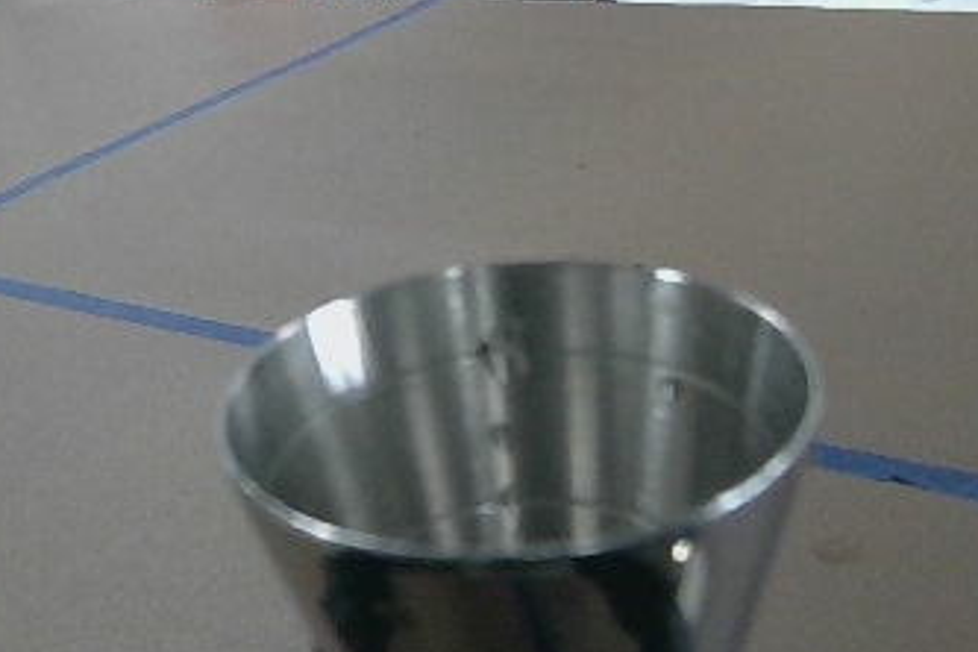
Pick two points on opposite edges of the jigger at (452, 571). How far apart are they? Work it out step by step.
Physical size: about 3.6 cm
Endpoints: (280, 571), (765, 571)
Apparent size = 765 - 280 = 485 px
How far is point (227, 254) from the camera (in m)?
0.458
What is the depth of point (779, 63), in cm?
59.6
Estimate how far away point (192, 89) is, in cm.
66.0
